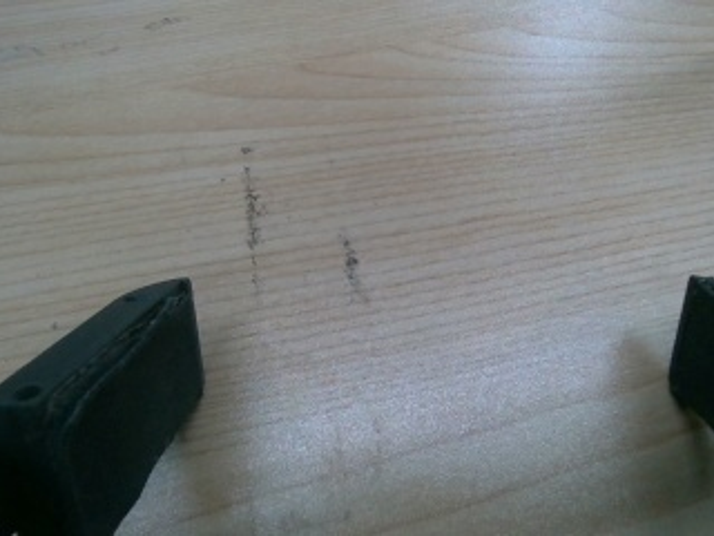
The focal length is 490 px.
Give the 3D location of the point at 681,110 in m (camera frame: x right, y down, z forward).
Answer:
(0.091, -0.044, 0.130)

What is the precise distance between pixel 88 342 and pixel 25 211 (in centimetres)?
7.6

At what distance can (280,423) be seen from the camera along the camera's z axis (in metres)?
0.100

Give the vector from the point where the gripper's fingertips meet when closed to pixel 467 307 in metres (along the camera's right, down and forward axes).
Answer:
(0.009, 0.001, -0.005)

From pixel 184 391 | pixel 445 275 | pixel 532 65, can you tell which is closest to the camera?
pixel 184 391

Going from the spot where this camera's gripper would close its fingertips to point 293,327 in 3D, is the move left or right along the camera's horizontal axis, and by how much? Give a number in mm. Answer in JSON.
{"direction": "left", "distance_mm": 30}

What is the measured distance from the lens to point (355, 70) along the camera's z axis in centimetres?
13.9

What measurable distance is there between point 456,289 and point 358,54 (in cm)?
7.8

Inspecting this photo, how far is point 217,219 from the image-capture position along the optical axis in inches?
4.74

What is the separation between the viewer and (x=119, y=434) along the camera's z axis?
66 millimetres

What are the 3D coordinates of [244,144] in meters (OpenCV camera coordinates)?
(-0.030, -0.033, 0.130)

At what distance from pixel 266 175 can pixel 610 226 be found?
8.7 centimetres

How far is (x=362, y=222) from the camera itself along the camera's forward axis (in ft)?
0.389

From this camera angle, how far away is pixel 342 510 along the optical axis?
0.092m

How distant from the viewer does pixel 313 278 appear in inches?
4.44

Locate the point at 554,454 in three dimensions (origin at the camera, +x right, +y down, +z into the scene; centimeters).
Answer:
(4.0, 3.7, 9.4)

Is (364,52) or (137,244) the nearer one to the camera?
(137,244)

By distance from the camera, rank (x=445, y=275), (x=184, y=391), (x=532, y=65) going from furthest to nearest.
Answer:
(x=532, y=65) → (x=445, y=275) → (x=184, y=391)

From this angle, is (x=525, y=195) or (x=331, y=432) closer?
(x=331, y=432)

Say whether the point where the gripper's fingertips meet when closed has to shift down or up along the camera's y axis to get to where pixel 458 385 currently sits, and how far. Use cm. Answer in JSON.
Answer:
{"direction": "down", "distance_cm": 1.7}

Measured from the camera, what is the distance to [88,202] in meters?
0.124

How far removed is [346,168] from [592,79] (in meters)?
0.077

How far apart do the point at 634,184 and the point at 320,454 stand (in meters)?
0.101

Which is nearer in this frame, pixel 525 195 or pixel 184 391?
pixel 184 391

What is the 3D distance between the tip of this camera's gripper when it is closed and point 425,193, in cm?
2.8

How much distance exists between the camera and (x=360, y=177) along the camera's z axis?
0.407ft

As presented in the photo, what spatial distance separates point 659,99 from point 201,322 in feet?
0.447
